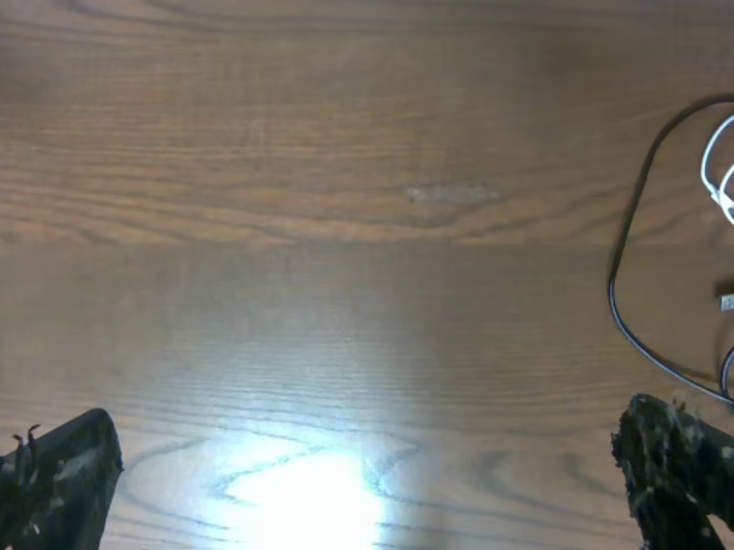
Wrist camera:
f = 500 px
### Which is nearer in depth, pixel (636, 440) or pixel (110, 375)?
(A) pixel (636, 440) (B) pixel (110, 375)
(A)

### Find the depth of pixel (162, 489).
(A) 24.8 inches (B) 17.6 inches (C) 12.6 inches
(B)

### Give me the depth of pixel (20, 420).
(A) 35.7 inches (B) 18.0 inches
(B)

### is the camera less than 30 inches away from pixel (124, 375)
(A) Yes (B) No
(A)

